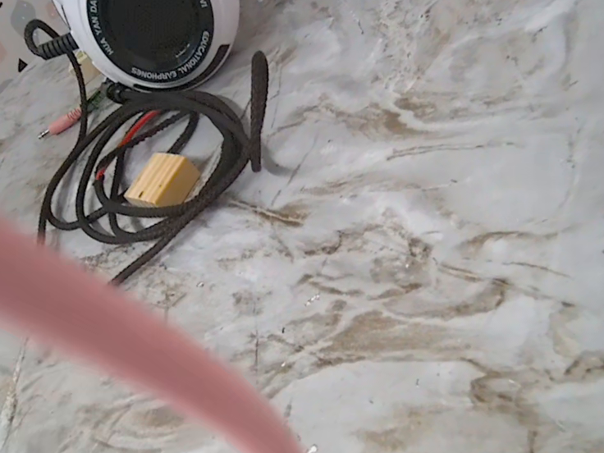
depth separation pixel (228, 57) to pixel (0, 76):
252 mm
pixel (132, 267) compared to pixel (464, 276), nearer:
pixel (464, 276)
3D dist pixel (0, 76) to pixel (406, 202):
556 mm
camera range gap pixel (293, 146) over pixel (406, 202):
60 mm
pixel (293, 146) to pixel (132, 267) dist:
99 mm
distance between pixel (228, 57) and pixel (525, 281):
257 mm
